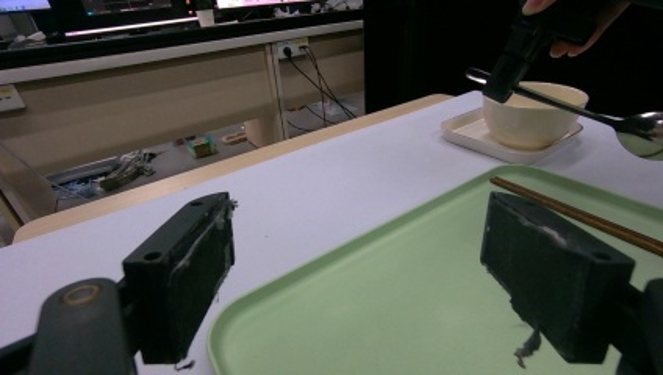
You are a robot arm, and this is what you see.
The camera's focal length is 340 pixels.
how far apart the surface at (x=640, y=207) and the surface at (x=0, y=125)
approximately 183.0 centimeters
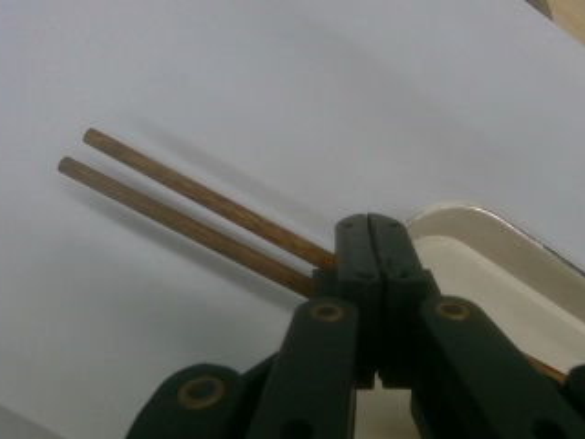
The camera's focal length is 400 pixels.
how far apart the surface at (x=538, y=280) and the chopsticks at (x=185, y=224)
approximately 12.4 centimeters
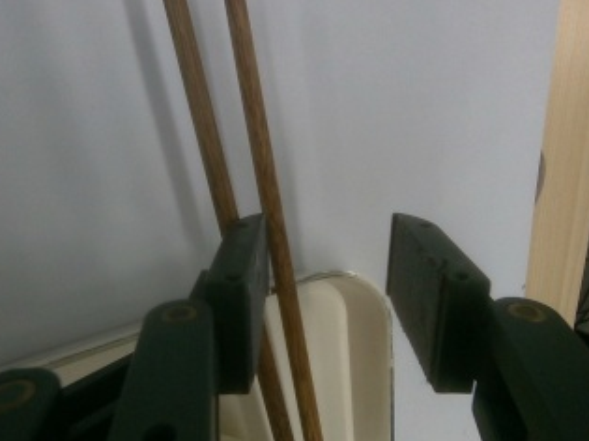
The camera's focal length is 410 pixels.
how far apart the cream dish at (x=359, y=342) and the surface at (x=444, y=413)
approximately 9.7 centimeters
